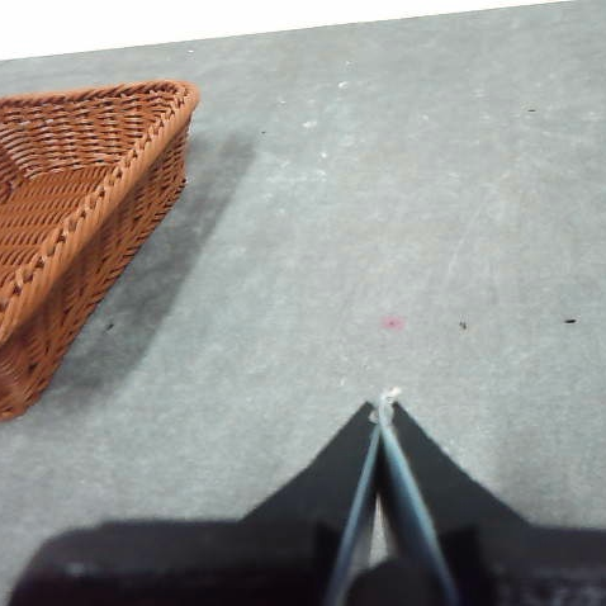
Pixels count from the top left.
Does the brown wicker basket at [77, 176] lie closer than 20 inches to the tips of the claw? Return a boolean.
True
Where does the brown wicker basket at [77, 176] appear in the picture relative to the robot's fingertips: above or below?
Above
